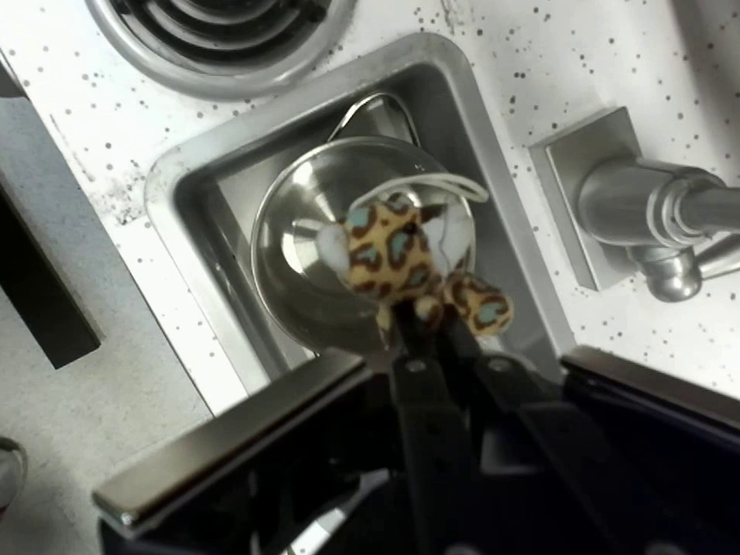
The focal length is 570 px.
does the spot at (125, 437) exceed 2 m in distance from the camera No.
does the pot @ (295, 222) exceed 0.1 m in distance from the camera Yes.
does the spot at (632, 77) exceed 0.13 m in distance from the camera Yes.
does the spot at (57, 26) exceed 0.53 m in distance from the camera No.
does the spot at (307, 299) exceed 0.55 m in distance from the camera No.
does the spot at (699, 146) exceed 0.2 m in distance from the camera Yes.
